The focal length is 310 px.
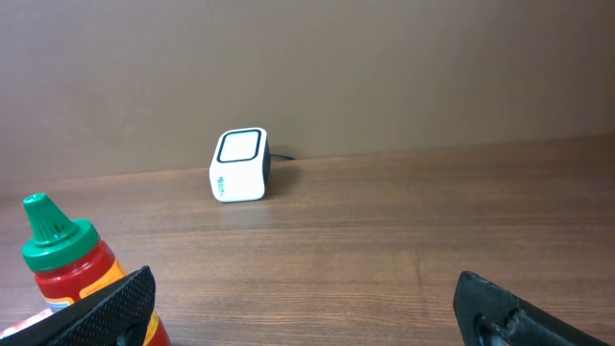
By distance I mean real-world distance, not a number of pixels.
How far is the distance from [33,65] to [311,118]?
562mm

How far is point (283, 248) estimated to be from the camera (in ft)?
1.30

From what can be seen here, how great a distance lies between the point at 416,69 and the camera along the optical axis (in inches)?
21.42

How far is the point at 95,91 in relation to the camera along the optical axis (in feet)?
2.05

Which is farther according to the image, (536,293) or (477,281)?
(536,293)

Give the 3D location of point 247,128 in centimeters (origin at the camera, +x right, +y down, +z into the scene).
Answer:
(-11.5, -8.7, 62.6)

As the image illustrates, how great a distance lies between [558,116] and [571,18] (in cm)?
16.2

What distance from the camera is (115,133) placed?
661 mm

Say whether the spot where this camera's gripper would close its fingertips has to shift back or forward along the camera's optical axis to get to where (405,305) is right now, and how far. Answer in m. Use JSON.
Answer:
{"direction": "forward", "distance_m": 0.202}

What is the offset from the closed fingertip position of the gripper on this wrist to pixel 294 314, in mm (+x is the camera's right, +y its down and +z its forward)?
(-10, 105, 210)

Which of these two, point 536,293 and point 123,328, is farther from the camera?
point 536,293

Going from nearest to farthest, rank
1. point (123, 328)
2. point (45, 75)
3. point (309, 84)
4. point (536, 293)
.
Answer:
1. point (123, 328)
2. point (536, 293)
3. point (309, 84)
4. point (45, 75)

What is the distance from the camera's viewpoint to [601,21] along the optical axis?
0.48m

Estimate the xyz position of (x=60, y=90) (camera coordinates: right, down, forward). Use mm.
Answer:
(-500, -166, 630)

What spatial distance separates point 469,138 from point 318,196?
1.055ft

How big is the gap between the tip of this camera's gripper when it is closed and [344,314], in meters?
0.23

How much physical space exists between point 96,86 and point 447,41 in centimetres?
66.4

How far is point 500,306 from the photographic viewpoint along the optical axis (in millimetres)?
74

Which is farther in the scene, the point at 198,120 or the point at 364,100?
the point at 198,120

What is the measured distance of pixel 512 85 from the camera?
53.9cm

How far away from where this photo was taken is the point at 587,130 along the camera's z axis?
0.56 meters

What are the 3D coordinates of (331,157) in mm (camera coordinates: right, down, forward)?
(54, -30, 635)

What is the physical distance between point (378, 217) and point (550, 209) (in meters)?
0.22

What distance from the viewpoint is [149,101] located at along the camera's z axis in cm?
62.1

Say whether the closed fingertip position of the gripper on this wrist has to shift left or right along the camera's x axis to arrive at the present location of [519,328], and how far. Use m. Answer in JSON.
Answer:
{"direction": "right", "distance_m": 0.047}

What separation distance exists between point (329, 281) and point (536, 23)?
51.9 cm

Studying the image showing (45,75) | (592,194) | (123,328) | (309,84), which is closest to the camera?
(123,328)
